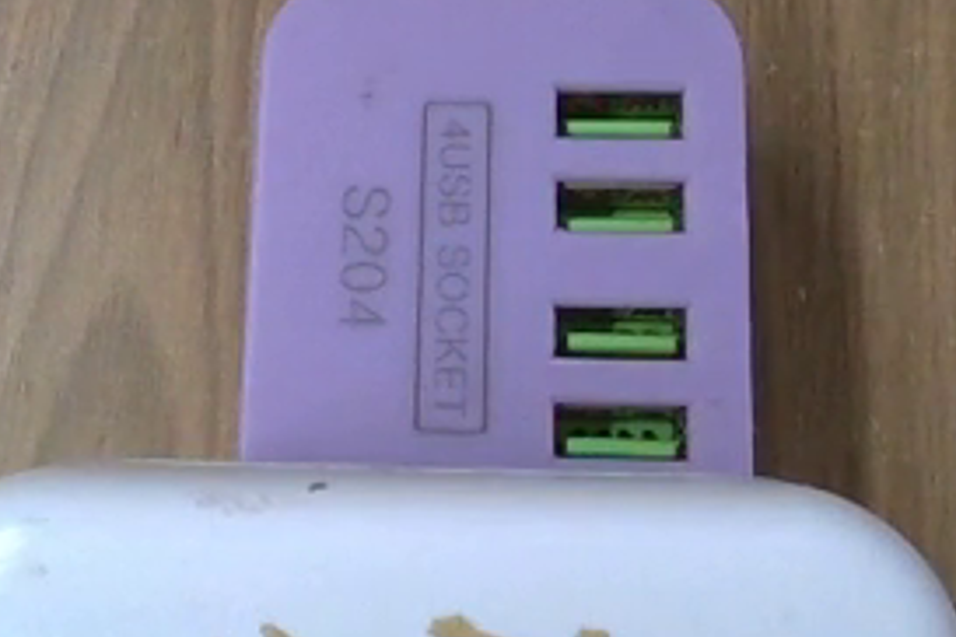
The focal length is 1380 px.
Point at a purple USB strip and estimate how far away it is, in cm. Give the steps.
Pixel: (456, 218)
Opposite edges: (253, 222), (747, 222)
Size in pixels = 747 - 253 = 494 px
Actual size ≈ 4.8 cm
Distance from the camera = focal length * actual size / size in pixels = 1380 * 4.8 / 494 = 13.4 cm
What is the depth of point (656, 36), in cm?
13.8
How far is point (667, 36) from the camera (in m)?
0.138
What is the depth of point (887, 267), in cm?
16.0
